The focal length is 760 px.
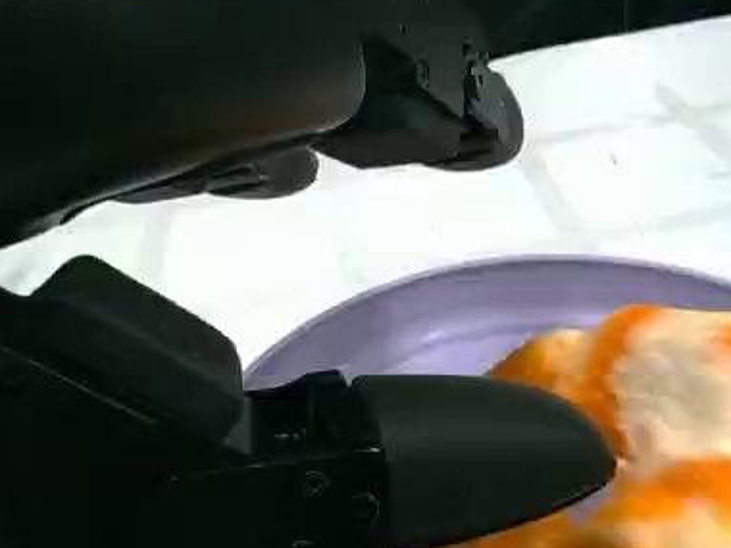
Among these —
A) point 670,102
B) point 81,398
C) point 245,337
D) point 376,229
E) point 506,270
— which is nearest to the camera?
point 81,398

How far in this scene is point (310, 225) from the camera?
0.348 m

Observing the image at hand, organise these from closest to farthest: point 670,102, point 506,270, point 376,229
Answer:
1. point 506,270
2. point 376,229
3. point 670,102

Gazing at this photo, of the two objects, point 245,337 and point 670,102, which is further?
point 670,102

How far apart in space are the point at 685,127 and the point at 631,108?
0.034 m

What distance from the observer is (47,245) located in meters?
0.368

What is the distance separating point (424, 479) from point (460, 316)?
0.155m

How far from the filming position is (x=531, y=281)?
0.246 m

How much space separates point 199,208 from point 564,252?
0.584 ft

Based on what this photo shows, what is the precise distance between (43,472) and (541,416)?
64mm

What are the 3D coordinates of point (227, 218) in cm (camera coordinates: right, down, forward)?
(-6.5, -2.6, 36.4)

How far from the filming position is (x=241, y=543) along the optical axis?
9.2 centimetres

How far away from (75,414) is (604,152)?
1.065 feet

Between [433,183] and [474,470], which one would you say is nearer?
[474,470]

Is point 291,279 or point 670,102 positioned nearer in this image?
point 291,279

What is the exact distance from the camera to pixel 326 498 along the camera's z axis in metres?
0.093

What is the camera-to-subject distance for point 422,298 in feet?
0.808

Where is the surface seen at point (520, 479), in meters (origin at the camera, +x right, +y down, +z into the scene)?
(0.020, 0.027, 0.099)

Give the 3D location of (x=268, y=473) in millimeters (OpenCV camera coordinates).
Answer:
(-12, 24, 90)

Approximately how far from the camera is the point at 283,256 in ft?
1.082

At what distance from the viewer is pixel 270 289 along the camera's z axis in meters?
0.310

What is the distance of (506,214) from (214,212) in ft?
0.461

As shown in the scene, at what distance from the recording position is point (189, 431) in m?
0.087
